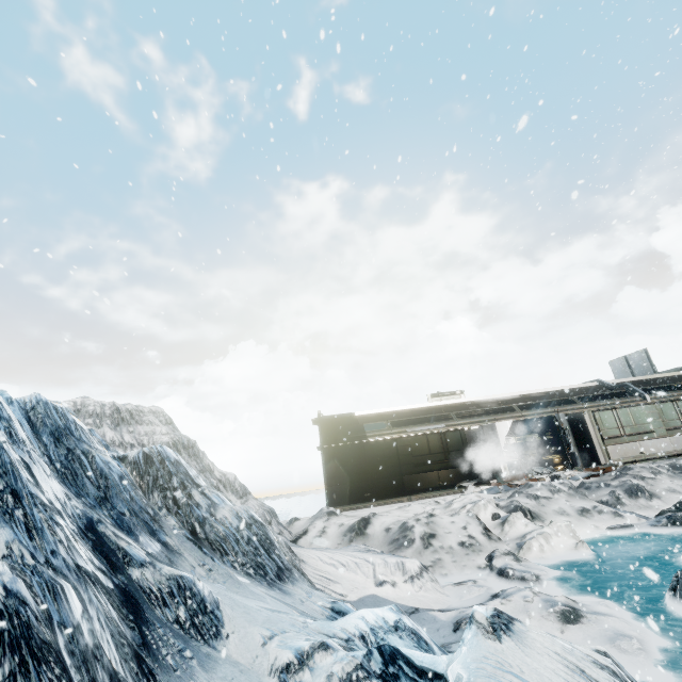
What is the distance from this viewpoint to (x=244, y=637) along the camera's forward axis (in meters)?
3.90

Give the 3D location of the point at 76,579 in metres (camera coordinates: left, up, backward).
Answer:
(2.63, -2.37, -3.39)

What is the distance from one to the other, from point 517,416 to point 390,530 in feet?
35.6

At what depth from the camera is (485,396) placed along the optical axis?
2123cm

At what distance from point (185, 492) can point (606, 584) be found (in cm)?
935

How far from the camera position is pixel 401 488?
1623 centimetres

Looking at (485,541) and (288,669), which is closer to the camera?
(288,669)

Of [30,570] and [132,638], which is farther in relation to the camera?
[132,638]

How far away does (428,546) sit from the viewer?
9.77m

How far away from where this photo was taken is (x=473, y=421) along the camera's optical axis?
59.2 ft

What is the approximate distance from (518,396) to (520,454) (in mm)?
7103

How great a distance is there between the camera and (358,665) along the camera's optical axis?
10.8 ft

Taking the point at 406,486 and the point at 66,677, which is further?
the point at 406,486

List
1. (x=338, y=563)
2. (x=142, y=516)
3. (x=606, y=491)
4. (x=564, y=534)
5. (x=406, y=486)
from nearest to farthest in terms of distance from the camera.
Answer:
(x=142, y=516) → (x=338, y=563) → (x=564, y=534) → (x=606, y=491) → (x=406, y=486)

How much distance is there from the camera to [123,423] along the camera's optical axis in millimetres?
10242

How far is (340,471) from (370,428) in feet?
9.03

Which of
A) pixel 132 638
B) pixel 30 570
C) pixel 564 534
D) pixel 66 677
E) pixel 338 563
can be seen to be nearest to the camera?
pixel 66 677

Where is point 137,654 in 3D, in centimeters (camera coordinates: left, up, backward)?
(194, -300, -326)

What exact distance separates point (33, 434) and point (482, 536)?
11.0 meters

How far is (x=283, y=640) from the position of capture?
150 inches

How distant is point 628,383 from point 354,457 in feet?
55.4

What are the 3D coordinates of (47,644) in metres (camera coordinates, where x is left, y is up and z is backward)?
(2.32, -2.40, -2.70)

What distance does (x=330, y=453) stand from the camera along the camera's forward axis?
653 inches
